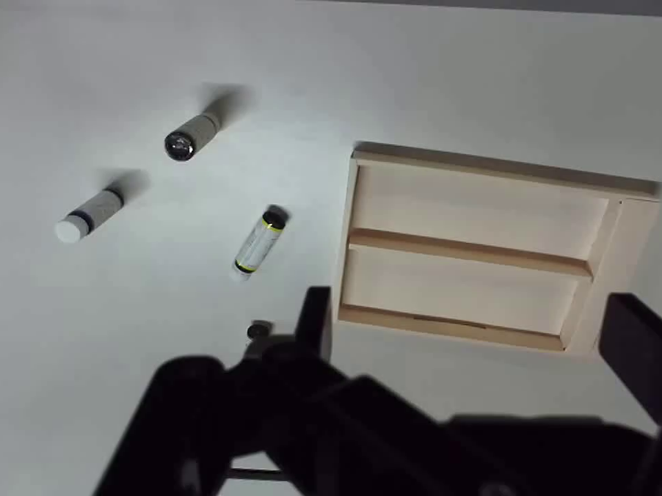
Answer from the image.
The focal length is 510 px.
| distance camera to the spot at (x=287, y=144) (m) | 0.479 |
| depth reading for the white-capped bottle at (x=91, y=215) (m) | 0.472 |
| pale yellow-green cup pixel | not found |
